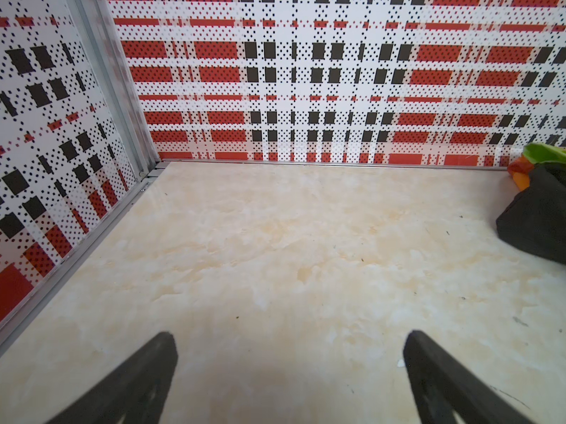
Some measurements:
Q1. Looking at this photo, what's the depth of the spot at (426, 354), in cm? No need to be exact.
A1. 8 cm or so.

Q2. How far apart are the spot at (302, 170) and the spot at (83, 86) in real space, point to point, in cm? No need to be exact.
A2. I'd say 36 cm.

Q3. Does the spot at (405, 123) appear closer to the camera than the spot at (423, 323) in this picture?
A3. No

